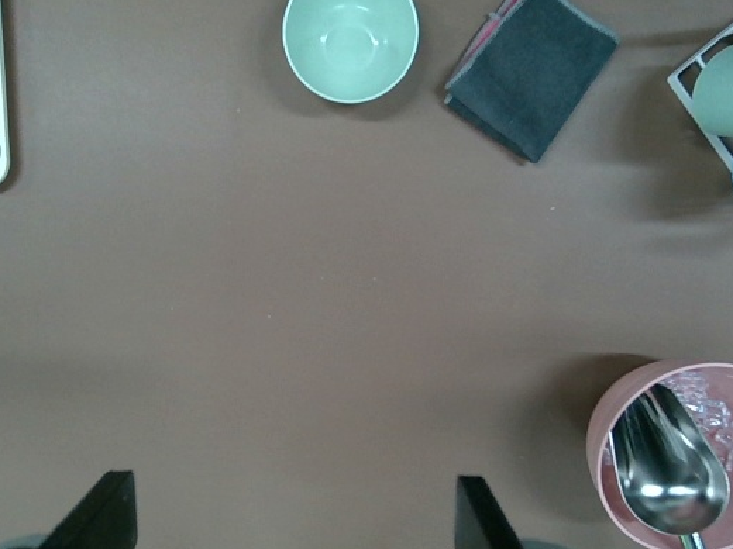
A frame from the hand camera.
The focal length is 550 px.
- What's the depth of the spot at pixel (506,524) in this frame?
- It's roughly 123 millimeters from the lens.
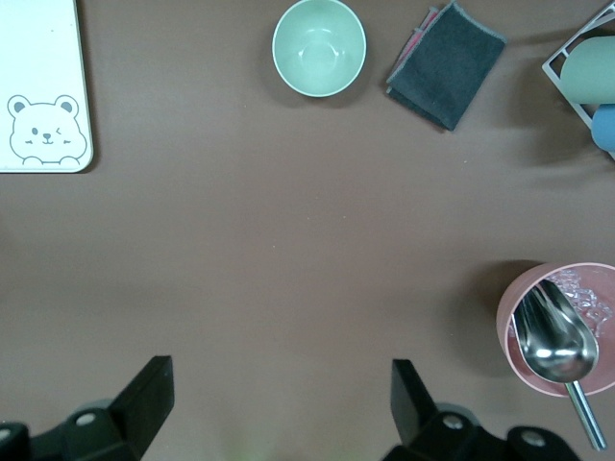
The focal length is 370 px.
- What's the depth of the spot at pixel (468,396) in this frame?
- It's roughly 625 millimeters from the lens.
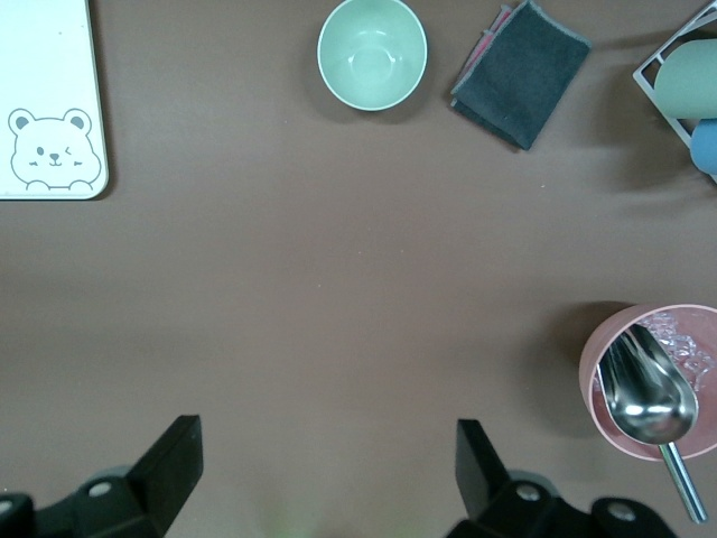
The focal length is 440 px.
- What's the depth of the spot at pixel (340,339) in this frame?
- It's roughly 595 millimeters from the lens.
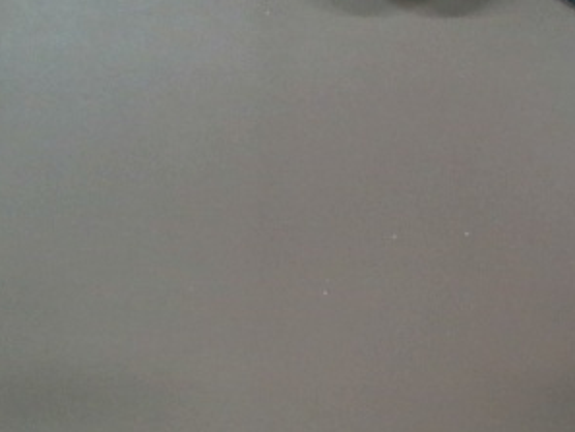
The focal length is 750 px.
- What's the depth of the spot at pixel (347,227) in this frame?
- It's roughly 573 millimeters from the lens.
